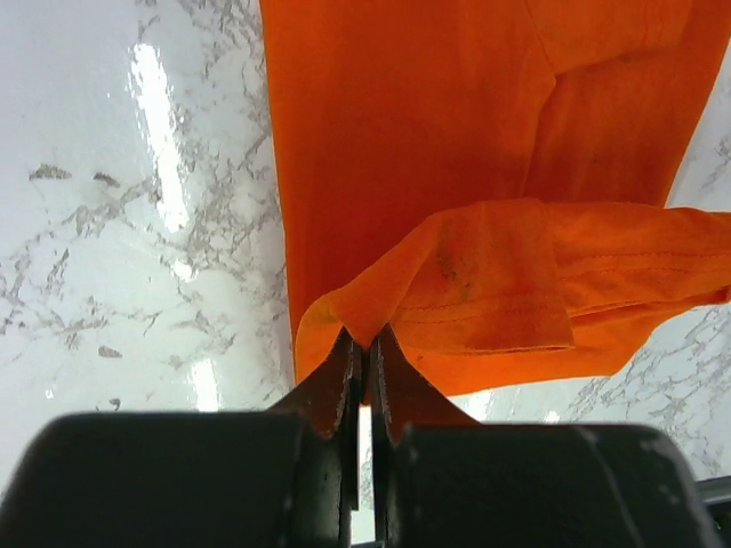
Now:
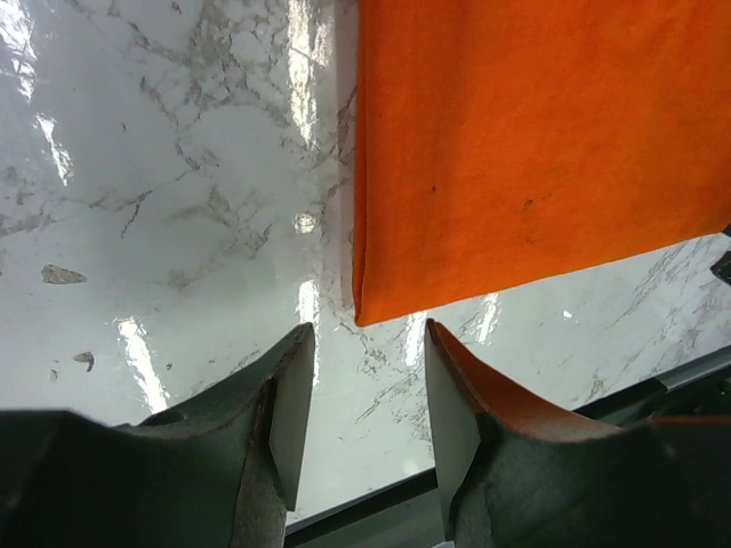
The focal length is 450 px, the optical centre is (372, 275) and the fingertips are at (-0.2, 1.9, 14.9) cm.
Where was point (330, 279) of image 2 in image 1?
[278, 372]
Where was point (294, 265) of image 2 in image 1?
[251, 360]
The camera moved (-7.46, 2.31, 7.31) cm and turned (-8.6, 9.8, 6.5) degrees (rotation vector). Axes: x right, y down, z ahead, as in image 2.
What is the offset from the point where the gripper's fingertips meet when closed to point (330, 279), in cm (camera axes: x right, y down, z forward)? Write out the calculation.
Match in image 1: (278, 372)
Lens distortion: small
Corrected for the turn = (278, 372) rotated by (8.6, -9.8, -6.5) degrees = (205, 321)
Parallax in x = 205 - 330 = -125 px
Pixels from centre = 205 - 372 = -167 px
Depth = (focal length × move right - pixels from centre × move ahead) / parallax = (450 × (-7.46) - (-167) × 7.31) / (-125) = (-3357 - (-1220.77)) / (-125) = -2136.23 / (-125) = 17.1 cm
Right of the camera = (x - centre x) × depth / focal length = (330 - 372) × 17.1 / 450 = -1.6 cm
Down from the camera = (y - centre y) × depth / focal length = (279 - 275) × 17.1 / 450 = 0.2 cm
From the fingertips = (right, down, depth) - fingertips = (-1.6, 0.2, 17.1) - (-0.2, 1.9, 14.9) = (-1.4, -1.7, 2.2) cm
Between the fingers? no
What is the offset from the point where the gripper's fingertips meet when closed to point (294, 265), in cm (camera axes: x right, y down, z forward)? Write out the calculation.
Match in image 1: (251, 360)
Lens distortion: small
Corrected for the turn = (251, 360) rotated by (8.6, -9.8, -6.5) degrees = (174, 313)
Parallax in x = 174 - 294 = -120 px
Pixels from centre = 174 - 372 = -198 px
Depth = (focal length × move right - pixels from centre × move ahead) / parallax = (450 × (-7.46) - (-198) × 7.31) / (-120) = (-3357 - (-1447.38)) / (-120) = -1909.62 / (-120) = 15.9 cm
Right of the camera = (x - centre x) × depth / focal length = (294 - 372) × 15.9 / 450 = -2.8 cm
Down from the camera = (y - centre y) × depth / focal length = (265 - 275) × 15.9 / 450 = -0.4 cm
From the fingertips = (right, down, depth) - fingertips = (-2.8, -0.4, 15.9) - (-0.2, 1.9, 14.9) = (-2.6, -2.3, 1.0) cm
Between the fingers? no
